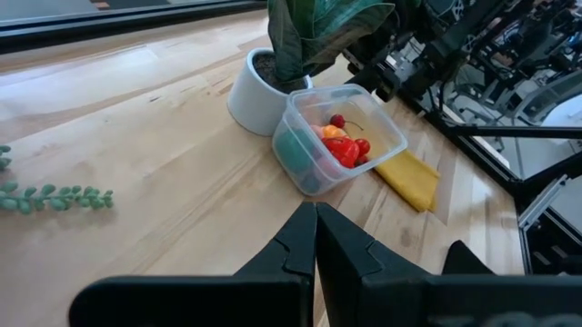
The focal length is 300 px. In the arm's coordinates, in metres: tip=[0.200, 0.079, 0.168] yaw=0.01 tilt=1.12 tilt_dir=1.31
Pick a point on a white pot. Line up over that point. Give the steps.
White pot: pixel (257, 103)
Spot straight below the gripper: (193, 324)
Offset right in the image ≈ 0.014 m
Offset up in the image ≈ 0.238 m
Image right, in the arm's axes = (cos(yaw), sin(yaw)) = (cos(0.01), sin(0.01)) = (1.000, 0.010)
Image up, in the arm's axes = (-sin(yaw), cos(yaw)) = (-0.010, 1.000)
Move = offset right · image right + offset up · image up = 0.014 · (1.000, 0.010) + 0.238 · (-0.010, 1.000) = (0.012, 0.238) m
Target = tip + move = (0.200, 0.079) + (0.012, 0.238) = (0.212, 0.317) m
Length of the move = √(0.012² + 0.238²) = 0.238 m
Lined up before the move (within 0.02 m)? 0.238 ≥ 0.02, so no
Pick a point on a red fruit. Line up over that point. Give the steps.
Red fruit: pixel (338, 122)
Spot straight below the gripper: (193, 324)
Offset right in the image ≈ 0.155 m
Offset up in the image ≈ 0.296 m
Image right, in the arm's axes = (cos(yaw), sin(yaw)) = (cos(0.01), sin(0.01)) = (1.000, 0.010)
Image up, in the arm's axes = (-sin(yaw), cos(yaw)) = (-0.010, 1.000)
Move = offset right · image right + offset up · image up = 0.155 · (1.000, 0.010) + 0.296 · (-0.010, 1.000) = (0.152, 0.298) m
Target = tip + move = (0.200, 0.079) + (0.152, 0.298) = (0.352, 0.377) m
Length of the move = √(0.152² + 0.298²) = 0.335 m
Lined up before the move (within 0.02 m)? 0.335 ≥ 0.02, so no
